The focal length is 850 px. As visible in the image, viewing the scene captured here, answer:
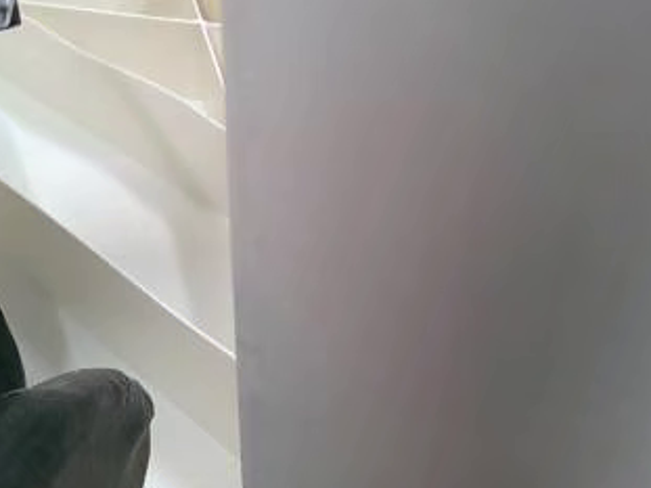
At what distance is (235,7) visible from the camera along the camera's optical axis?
0.228ft

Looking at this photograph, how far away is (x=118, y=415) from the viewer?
0.09 m

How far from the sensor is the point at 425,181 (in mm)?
64

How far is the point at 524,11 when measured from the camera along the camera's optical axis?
0.190 ft

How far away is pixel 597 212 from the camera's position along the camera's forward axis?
0.206ft

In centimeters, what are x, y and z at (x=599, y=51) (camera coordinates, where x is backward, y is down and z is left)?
(-5.8, -1.3, -1.8)

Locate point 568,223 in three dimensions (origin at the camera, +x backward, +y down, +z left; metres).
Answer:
(-0.063, -0.001, -0.018)

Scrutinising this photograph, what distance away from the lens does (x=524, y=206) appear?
0.06 metres

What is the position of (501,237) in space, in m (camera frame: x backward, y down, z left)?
(-0.064, 0.000, -0.013)

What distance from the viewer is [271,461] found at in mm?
86

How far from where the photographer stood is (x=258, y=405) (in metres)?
0.08

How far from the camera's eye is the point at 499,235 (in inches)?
2.51
